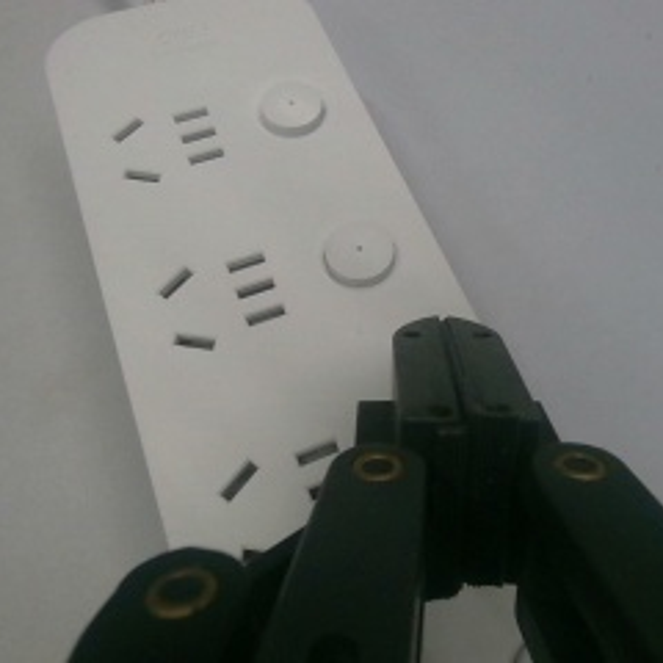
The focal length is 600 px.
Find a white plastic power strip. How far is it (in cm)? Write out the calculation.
Pixel: (272, 263)
Opposite edges: (105, 302), (421, 220)
Span in the image = √((421 − 105)² + (302 − 220)²) = 326 px
True span ≈ 6.6 cm
Distance from the camera = focal length × true span ÷ span in the image = 600 × 6.6 ÷ 326 = 12.1 cm
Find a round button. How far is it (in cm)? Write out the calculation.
Pixel: (360, 247)
Opposite edges: (324, 255), (393, 255)
Span in the image = 393 − 324 = 69 px
True span ≈ 1.4 cm
Distance from the camera = focal length × true span ÷ span in the image = 600 × 1.4 ÷ 69 = 12.2 cm
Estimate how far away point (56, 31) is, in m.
0.188
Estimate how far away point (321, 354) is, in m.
0.115
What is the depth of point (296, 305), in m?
0.119
